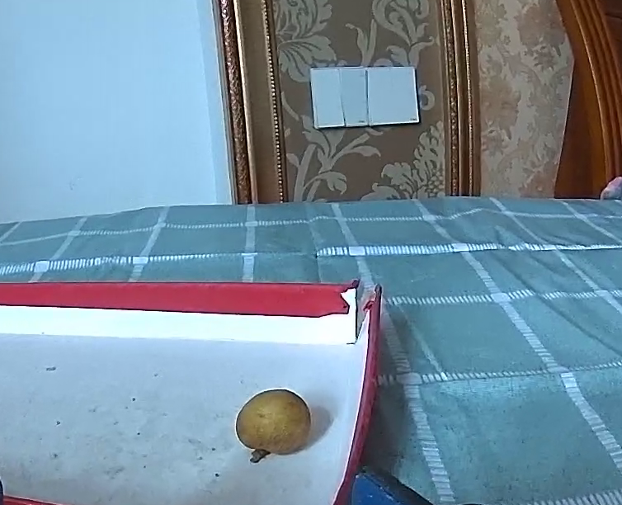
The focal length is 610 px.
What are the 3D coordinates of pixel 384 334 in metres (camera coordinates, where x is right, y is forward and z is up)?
(0.044, 0.362, -0.047)

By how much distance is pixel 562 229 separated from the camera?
56.4cm

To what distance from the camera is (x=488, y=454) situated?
25.1 centimetres

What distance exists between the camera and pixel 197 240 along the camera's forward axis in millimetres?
542

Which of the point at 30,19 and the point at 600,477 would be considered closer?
the point at 600,477

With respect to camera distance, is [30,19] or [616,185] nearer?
[30,19]

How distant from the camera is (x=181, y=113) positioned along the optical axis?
0.896 meters

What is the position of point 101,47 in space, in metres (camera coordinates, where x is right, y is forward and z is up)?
(-0.291, 0.833, 0.307)

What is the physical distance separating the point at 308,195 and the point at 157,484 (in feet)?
2.310

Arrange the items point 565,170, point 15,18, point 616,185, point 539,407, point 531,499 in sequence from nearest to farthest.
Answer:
point 531,499, point 539,407, point 15,18, point 616,185, point 565,170

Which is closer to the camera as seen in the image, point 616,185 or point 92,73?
point 92,73

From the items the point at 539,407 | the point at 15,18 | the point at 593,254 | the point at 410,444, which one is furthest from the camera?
the point at 15,18

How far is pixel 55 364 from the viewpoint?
0.322 m

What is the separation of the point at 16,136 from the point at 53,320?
1.901 feet

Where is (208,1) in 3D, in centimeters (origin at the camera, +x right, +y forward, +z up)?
(-12.7, 80.0, 35.0)

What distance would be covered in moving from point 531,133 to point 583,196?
0.147 metres

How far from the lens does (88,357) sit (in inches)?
12.88

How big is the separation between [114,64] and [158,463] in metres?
0.738

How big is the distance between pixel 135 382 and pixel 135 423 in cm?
3.8

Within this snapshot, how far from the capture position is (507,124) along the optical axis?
1.057 m

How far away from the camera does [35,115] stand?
82.4cm

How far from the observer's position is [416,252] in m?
0.501

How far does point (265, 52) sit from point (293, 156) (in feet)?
0.507
